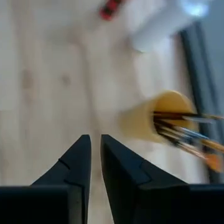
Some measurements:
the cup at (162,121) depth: 34.3 centimeters
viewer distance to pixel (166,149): 42.7 centimeters
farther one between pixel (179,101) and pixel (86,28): pixel (86,28)
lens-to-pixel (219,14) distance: 186.4 centimeters
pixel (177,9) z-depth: 31.7 centimeters
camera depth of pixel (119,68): 40.6 centimeters
